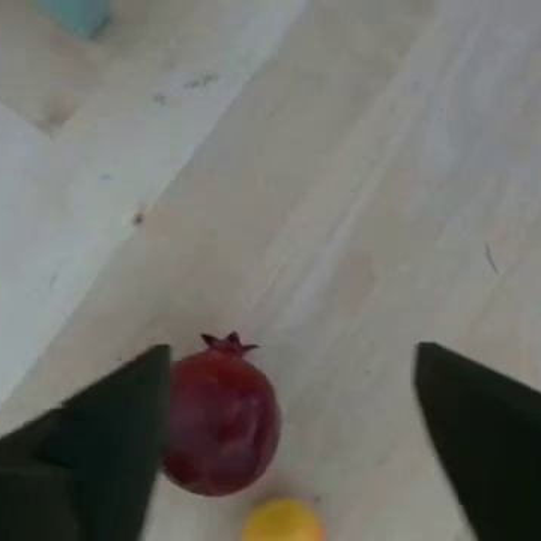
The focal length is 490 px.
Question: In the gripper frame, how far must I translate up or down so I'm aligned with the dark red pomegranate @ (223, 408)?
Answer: The gripper should go 0.037 meters down.

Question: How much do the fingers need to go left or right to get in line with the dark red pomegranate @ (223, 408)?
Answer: That's 0.017 meters to the left.

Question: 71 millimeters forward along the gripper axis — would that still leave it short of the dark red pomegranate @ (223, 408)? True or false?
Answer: False.

